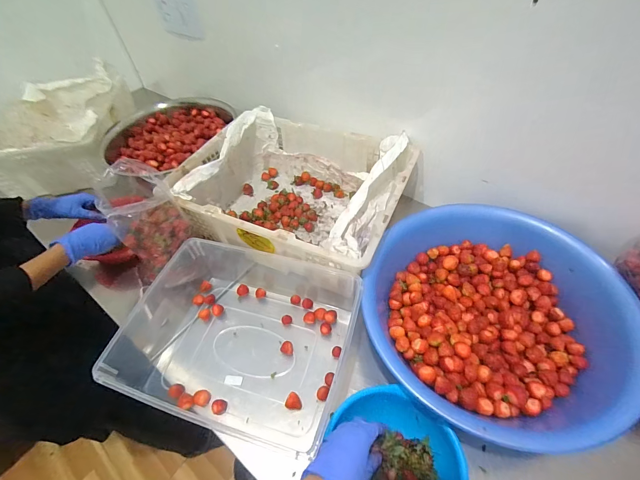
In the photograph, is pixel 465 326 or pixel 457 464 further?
pixel 465 326

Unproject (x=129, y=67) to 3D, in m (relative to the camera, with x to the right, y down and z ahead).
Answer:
(-0.798, -0.723, 1.351)

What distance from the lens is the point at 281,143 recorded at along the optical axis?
0.861 meters

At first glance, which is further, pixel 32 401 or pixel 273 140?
pixel 32 401

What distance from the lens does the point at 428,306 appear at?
585mm

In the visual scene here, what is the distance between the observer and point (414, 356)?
527mm

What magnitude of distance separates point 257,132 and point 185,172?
0.261 meters

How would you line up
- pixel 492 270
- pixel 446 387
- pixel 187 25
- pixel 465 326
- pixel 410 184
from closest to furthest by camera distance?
pixel 446 387 → pixel 465 326 → pixel 492 270 → pixel 410 184 → pixel 187 25

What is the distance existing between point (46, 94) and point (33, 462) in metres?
1.271

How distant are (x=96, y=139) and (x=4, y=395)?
84.7 centimetres

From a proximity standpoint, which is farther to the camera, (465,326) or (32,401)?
(32,401)

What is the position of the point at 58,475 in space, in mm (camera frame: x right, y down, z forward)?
(-898, 810, 1107)

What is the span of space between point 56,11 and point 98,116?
0.514m

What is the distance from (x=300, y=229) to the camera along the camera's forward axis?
788mm

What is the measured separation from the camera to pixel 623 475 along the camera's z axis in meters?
0.496

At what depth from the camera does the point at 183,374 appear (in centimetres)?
58.6

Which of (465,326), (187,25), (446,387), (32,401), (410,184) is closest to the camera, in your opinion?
(446,387)

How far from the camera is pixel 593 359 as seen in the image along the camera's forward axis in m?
0.515

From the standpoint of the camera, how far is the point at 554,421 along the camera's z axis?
0.454m

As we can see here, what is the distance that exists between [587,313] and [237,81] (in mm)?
1149

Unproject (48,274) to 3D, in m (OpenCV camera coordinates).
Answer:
(-0.496, 0.063, 0.587)

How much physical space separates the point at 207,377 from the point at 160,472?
86.3 cm

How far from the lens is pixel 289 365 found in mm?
586
